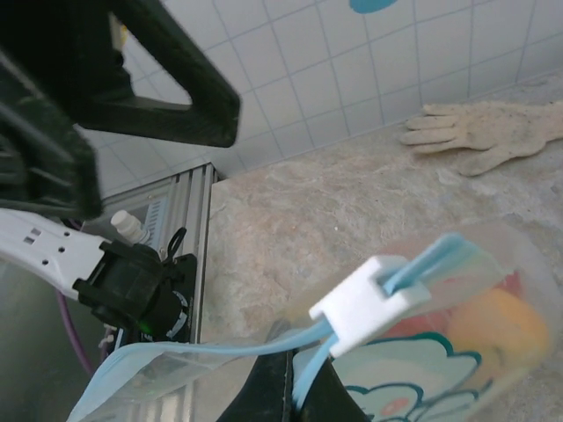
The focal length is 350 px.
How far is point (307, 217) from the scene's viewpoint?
0.517 metres

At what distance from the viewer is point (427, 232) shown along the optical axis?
435mm

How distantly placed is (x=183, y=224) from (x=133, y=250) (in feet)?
0.712

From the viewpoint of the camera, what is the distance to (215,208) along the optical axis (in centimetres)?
59.7

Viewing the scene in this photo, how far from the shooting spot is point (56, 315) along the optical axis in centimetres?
56.4

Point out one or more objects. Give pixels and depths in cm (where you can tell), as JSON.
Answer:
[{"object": "pale glove", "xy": [484, 132], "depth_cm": 49.3}, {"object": "zipper", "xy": [264, 347]}]

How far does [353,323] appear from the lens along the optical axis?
0.218 ft

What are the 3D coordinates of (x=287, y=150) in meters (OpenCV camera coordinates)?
(0.005, -0.119, 0.674)

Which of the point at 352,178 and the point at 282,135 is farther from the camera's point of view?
the point at 282,135

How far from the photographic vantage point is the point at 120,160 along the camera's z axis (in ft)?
2.145

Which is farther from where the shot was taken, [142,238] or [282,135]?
[282,135]

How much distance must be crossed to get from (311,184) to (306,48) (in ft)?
0.690

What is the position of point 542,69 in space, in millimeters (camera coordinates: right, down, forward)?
(449, -249, 593)

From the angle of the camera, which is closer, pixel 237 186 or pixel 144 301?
pixel 144 301

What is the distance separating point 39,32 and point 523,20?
0.662 metres

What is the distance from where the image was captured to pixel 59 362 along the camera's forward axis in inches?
19.75

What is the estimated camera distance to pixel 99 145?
0.626 metres
